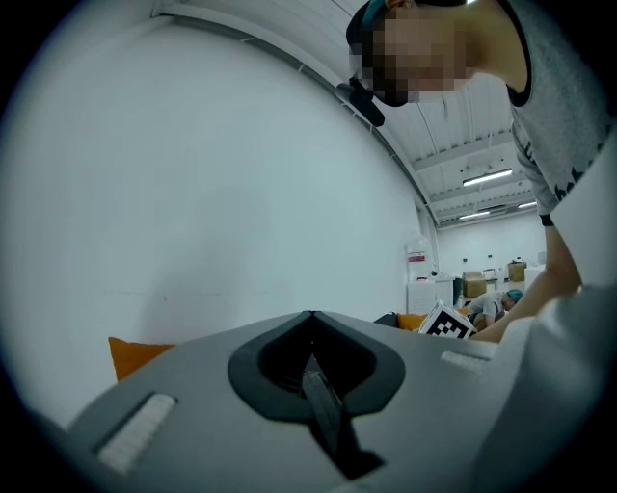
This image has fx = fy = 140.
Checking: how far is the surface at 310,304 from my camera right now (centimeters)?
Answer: 58.6
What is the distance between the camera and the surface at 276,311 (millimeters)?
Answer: 488
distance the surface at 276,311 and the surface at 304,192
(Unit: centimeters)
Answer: 52.5
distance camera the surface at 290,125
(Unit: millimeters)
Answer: 672
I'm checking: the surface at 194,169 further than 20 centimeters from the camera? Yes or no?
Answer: yes
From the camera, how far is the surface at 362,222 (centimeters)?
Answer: 93.5
